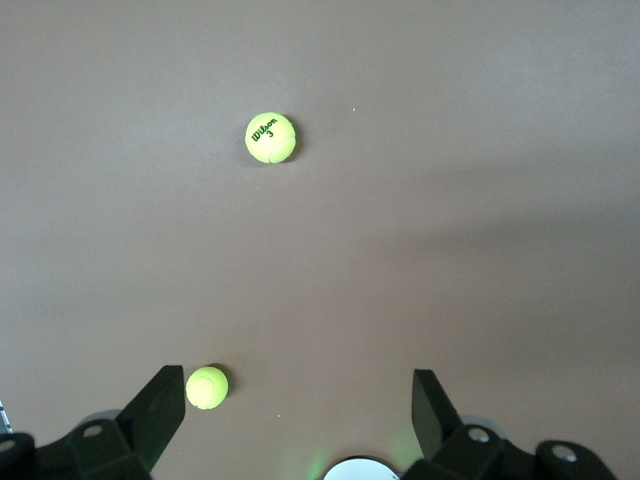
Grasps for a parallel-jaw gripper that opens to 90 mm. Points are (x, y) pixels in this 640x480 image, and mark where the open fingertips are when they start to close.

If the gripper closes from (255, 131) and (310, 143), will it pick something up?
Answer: No

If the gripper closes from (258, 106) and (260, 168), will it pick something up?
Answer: Yes

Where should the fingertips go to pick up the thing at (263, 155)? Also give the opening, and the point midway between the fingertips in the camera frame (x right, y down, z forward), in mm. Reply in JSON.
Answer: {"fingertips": [[271, 169], [272, 106]], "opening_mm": 86, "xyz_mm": [-71, -148, 542]}

